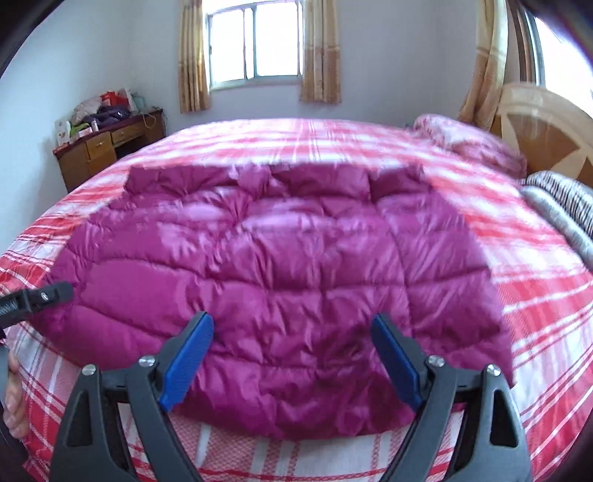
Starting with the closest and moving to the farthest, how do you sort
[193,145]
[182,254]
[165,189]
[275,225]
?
[182,254] → [275,225] → [165,189] → [193,145]

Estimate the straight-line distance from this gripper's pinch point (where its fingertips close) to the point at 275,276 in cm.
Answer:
2.8

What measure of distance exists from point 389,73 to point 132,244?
2.299m

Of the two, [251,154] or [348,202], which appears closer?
[348,202]

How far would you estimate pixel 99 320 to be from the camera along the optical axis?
0.357ft

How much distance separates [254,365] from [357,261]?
0.302 feet

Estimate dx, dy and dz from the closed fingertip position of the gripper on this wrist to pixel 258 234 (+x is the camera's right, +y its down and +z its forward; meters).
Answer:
(-0.024, -0.051, 0.042)

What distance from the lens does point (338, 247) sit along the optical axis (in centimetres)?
15.7

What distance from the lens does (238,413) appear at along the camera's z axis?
0.300ft

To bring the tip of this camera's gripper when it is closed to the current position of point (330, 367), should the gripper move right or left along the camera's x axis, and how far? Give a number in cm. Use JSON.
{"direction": "right", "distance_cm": 2.1}

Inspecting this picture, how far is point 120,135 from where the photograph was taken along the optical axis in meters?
1.388

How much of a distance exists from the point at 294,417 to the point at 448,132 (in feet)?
3.549

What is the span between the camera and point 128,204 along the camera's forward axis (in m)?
0.230

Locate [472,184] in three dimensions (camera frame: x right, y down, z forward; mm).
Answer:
(470, -177, 422)

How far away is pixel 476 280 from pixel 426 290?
0.149 feet

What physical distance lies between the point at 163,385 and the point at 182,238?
126 mm

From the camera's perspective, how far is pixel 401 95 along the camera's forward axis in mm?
1528

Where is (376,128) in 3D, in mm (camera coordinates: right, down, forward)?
(455, -651, 994)

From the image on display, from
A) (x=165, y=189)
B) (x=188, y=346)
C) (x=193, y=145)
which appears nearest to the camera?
(x=188, y=346)

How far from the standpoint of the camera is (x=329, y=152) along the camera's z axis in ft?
1.714

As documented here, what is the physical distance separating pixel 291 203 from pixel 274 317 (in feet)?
0.425

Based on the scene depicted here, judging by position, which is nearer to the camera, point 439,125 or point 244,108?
point 439,125

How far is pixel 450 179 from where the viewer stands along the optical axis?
42.6cm

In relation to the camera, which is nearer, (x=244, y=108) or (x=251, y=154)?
(x=251, y=154)

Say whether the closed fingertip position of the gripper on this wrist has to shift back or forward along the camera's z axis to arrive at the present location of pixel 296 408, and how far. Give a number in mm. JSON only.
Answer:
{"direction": "back", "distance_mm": 34}

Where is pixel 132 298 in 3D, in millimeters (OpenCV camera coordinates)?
(-103, 30, 121)

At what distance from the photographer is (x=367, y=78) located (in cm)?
150.3
